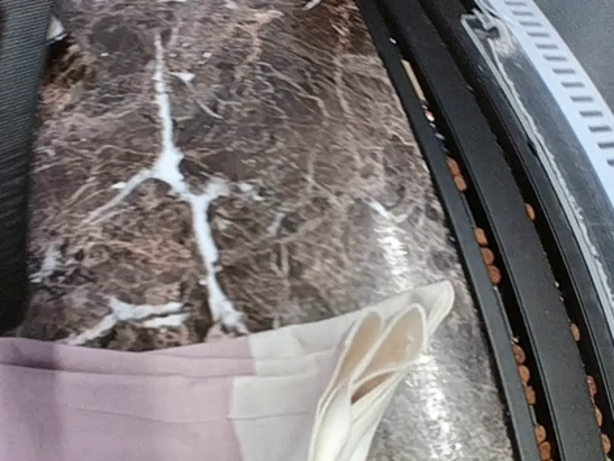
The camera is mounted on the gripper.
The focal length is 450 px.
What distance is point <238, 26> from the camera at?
236 mm
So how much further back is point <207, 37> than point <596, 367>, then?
81 mm
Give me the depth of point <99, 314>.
160 mm
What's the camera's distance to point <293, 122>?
203 mm
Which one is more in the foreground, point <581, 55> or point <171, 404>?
point <171, 404>
